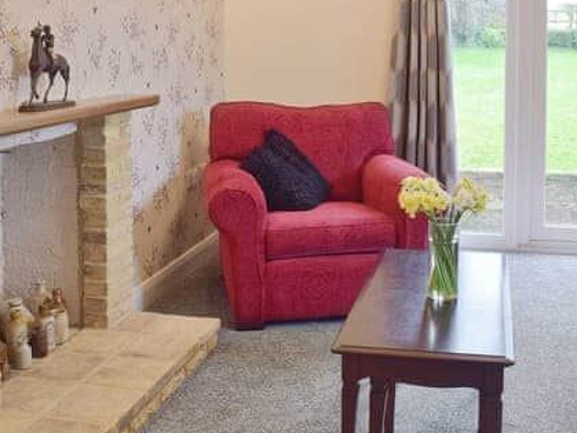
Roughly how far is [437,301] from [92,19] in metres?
1.84

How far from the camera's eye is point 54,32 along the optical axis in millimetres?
3336

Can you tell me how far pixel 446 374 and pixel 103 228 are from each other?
1669 millimetres

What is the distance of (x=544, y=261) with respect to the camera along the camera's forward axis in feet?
16.9

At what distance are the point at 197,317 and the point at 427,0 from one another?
224cm

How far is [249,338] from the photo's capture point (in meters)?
3.86

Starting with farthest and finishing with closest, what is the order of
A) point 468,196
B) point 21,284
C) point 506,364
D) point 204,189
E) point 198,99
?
point 198,99 > point 204,189 > point 21,284 > point 468,196 > point 506,364

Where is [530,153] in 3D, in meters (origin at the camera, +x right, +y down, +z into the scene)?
(1.37, -0.36, 5.30)

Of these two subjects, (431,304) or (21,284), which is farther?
(21,284)

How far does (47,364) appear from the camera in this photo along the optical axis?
3.21m

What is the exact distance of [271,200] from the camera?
4278 millimetres

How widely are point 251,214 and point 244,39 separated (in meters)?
1.93

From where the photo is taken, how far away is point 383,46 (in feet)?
17.4

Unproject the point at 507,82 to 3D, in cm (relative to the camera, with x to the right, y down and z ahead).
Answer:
(124, -76, 527)

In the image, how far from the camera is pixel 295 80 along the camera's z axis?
5441 millimetres

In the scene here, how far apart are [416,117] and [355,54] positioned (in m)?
0.55

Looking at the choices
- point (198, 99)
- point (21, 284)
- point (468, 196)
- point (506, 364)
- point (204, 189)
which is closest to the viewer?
point (506, 364)

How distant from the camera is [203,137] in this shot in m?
5.09

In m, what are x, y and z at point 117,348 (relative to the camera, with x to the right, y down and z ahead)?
(-0.61, 0.47, 3.38)

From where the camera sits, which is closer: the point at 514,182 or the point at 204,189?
the point at 204,189

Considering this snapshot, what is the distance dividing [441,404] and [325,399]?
0.39 m

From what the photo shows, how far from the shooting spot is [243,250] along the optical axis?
152 inches

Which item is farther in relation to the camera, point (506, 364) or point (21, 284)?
point (21, 284)
